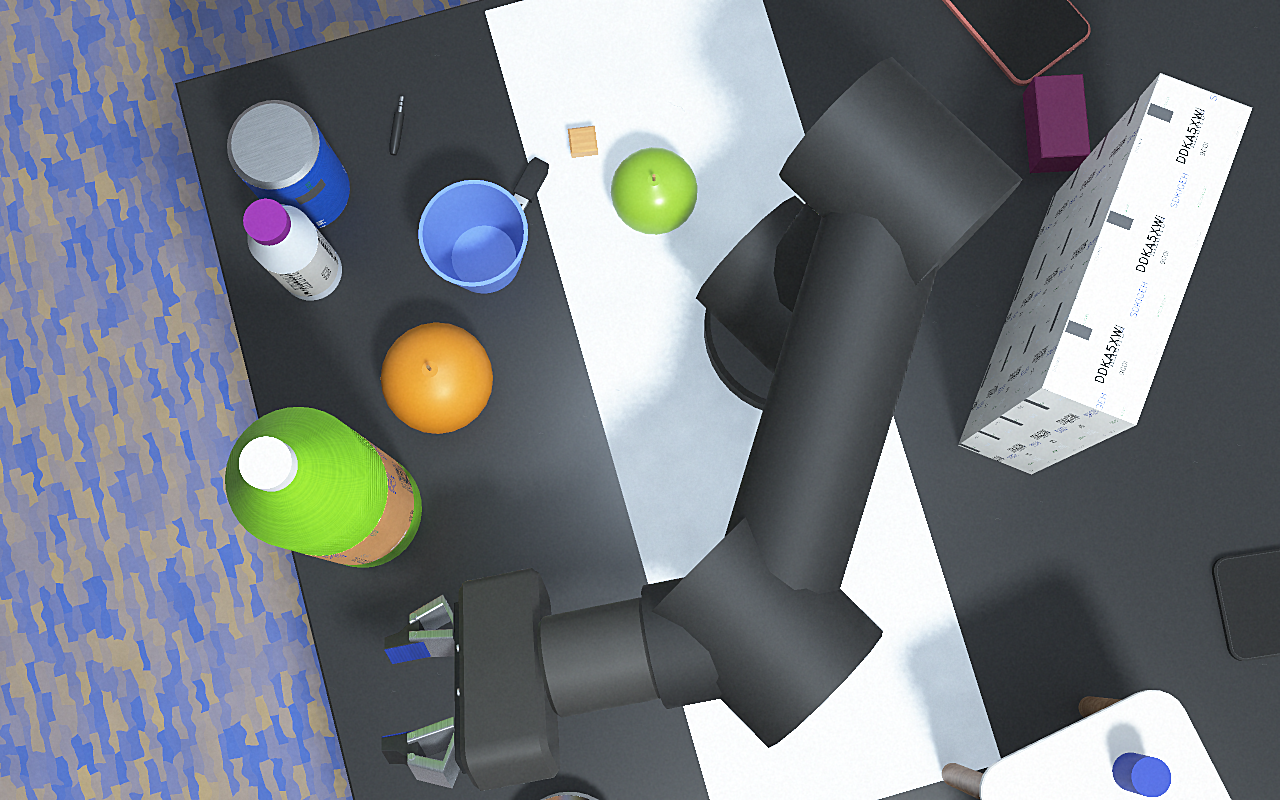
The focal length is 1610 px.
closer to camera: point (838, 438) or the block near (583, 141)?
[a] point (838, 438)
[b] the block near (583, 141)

a

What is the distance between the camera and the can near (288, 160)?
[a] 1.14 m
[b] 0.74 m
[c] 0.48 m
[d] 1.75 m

a

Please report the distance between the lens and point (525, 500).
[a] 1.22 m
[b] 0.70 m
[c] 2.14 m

a

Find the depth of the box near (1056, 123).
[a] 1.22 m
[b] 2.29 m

a

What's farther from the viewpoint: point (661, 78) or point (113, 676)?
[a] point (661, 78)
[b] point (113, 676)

b

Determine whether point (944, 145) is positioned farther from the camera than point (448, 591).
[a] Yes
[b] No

b

